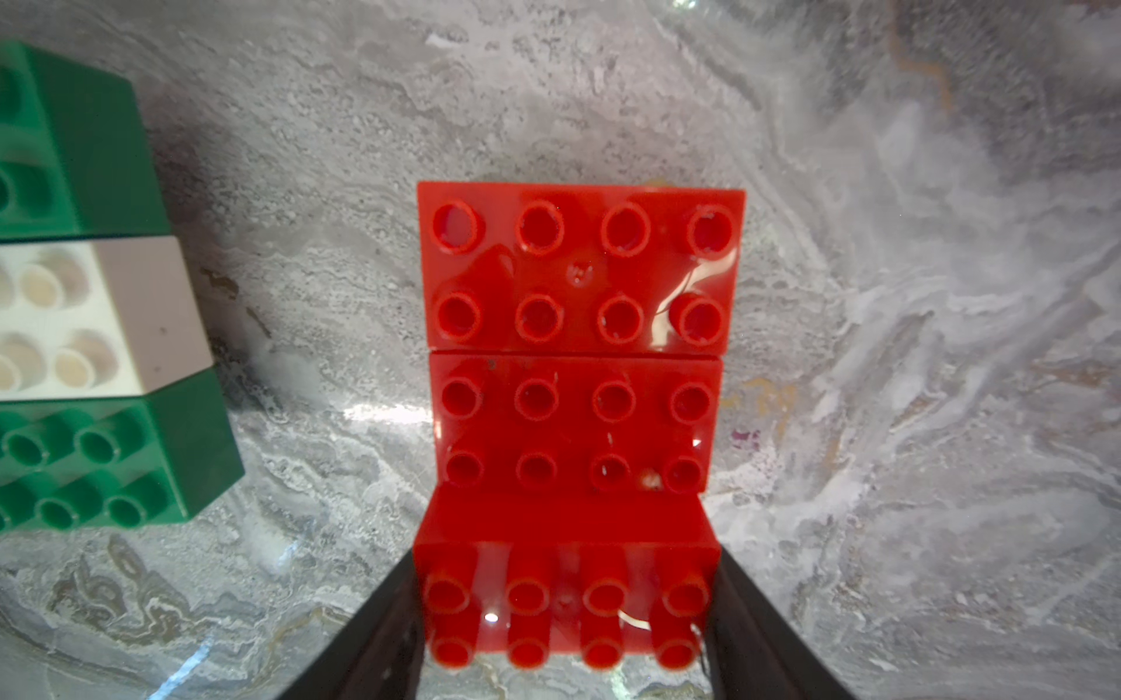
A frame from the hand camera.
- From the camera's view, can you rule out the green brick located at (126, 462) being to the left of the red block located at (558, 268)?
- no
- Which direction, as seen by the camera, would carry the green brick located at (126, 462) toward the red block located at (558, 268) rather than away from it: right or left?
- right
